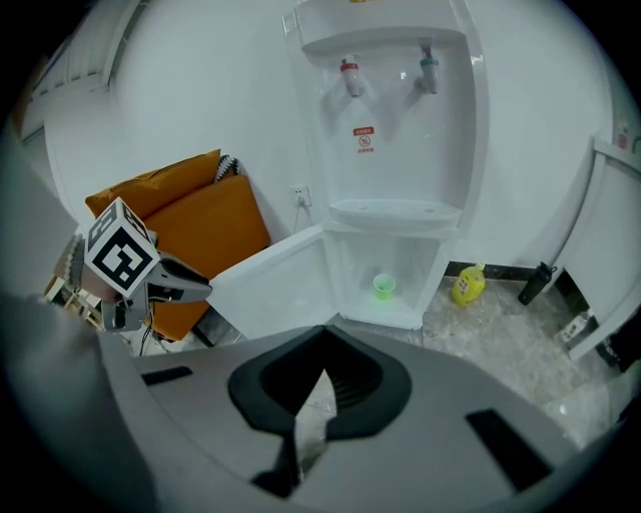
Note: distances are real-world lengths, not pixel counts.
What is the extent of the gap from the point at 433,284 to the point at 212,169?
887mm

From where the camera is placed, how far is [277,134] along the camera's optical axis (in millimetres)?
469

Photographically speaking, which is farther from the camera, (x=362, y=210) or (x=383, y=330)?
(x=383, y=330)

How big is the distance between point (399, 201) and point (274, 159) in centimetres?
52.8

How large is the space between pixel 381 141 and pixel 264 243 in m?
0.753

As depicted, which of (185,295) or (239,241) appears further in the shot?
(239,241)

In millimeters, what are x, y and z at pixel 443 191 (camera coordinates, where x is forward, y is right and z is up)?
(220, 213, 111)

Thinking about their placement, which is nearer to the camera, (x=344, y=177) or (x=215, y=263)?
(x=344, y=177)

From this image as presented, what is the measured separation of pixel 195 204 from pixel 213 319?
0.556 metres

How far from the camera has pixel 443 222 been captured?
215 millimetres

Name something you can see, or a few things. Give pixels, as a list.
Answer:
- yellow bottle (467, 287)

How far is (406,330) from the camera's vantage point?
482mm

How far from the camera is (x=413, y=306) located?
18.31 inches

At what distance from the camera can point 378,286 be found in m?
0.510

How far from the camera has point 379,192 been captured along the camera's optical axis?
267mm

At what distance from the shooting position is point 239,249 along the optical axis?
659 millimetres

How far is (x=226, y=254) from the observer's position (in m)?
0.595

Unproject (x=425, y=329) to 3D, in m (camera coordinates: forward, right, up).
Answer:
(0.466, 0.372, -0.281)
